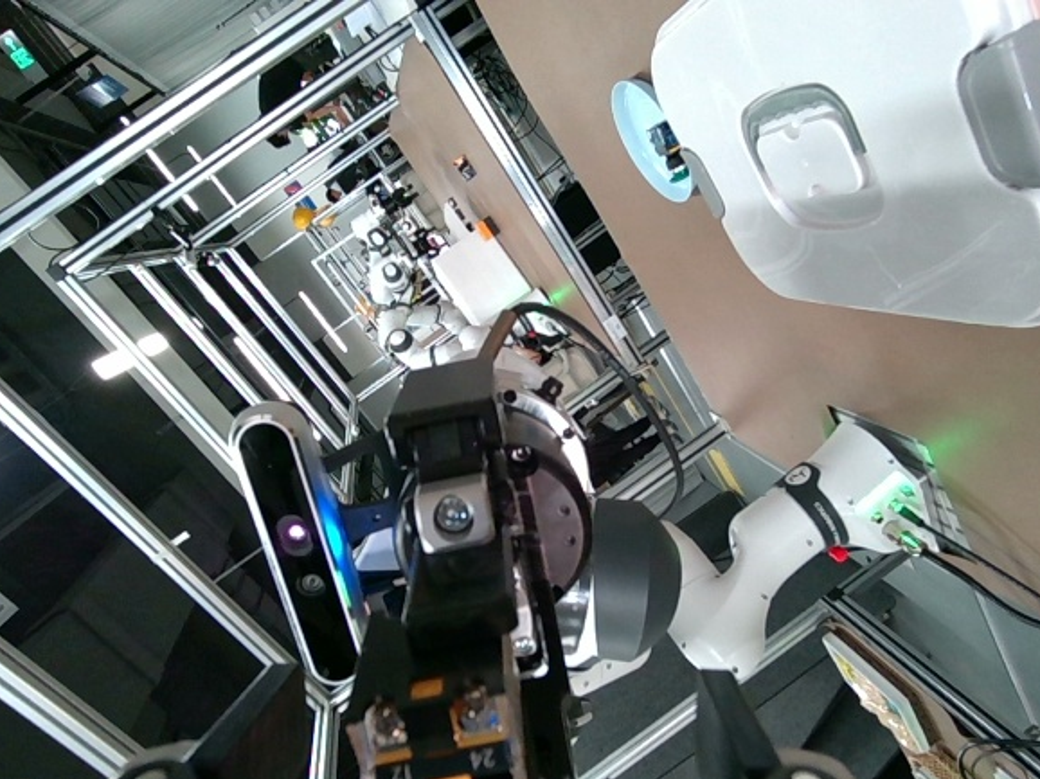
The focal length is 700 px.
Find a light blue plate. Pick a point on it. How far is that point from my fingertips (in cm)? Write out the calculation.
Where the fingertips would meet: at (507, 688), depth: about 16.4 cm
Light blue plate: at (639, 112), depth: about 97.6 cm
Forward = object depth - fingertip depth = 97.6 - 16.4 = 81.2 cm
Right of the fingertips: about 13.2 cm
Down from the fingertips: about -51.3 cm
Total distance = sqrt(forward^2 + right^2 + down^2) = sqrt(81.2^2 + 13.2^2 + (-51.3)^2) = 97.0 cm
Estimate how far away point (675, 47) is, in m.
0.487
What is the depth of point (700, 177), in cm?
58.5
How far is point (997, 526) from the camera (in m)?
0.848
